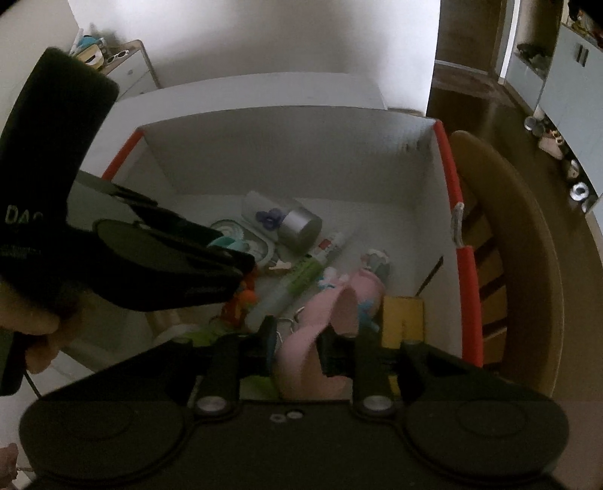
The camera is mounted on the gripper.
Query: Please report the distance between the lens and the spot at [376, 30]. Use meters. Roughly is fine.
Result: 0.74 m
Query: Please report the distance between the lens and the spot at [201, 152]. Use meters. Roughly is fine.
Result: 0.26 m
Query: Please report the distance between the lens and the spot at [406, 119]. Use meters. Roughly is fine.
Result: 0.20 m
Query: Please report the distance between the lens and the spot at [374, 100]. Use meters. Roughly is fine.
Result: 0.39 m
Query: Please report the distance between the lens and the spot at [445, 114]. Use meters. Roughly is fine.
Result: 1.40 m
Query: Please report the distance between the lens and the spot at [215, 102]. Use meters. Roughly is fine.
Result: 0.44 m
